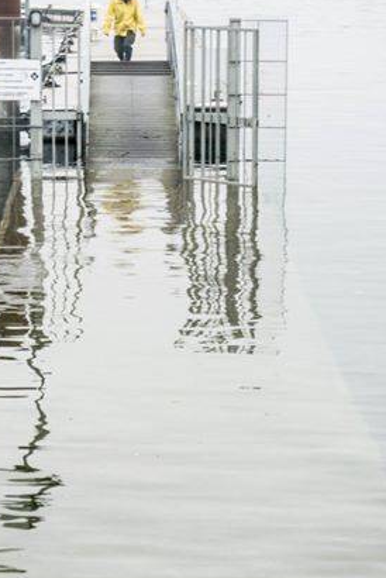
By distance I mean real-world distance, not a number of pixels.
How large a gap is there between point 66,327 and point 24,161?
11723mm

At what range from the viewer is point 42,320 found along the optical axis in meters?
14.2

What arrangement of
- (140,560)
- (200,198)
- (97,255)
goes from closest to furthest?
(140,560), (97,255), (200,198)

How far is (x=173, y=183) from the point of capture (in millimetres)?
22216

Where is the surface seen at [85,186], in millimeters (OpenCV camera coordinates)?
(-1148, -1089, 21973)

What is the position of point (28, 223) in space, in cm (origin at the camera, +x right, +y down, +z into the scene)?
(-156, -62, 1955)

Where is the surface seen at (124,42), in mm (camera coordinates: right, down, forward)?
(-927, -3335, 28002)

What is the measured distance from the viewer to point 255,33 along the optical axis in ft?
67.6

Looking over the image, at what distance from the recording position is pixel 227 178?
71.2 feet

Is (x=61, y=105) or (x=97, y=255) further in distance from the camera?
(x=61, y=105)

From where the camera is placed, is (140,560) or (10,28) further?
(10,28)

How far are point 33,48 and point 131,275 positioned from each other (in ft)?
24.0

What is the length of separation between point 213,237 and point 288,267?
5.15 feet

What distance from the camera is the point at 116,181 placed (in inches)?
887

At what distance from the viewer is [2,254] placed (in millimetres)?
17562

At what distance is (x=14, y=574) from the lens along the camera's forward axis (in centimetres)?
839

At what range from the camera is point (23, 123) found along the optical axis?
87.4ft

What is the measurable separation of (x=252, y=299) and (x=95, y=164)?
8.86m

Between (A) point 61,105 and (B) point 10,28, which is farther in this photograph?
(A) point 61,105

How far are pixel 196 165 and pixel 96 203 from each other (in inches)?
141

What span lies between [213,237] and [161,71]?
1028 centimetres

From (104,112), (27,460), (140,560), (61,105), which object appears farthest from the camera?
(61,105)

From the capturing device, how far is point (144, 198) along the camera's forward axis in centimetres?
2116
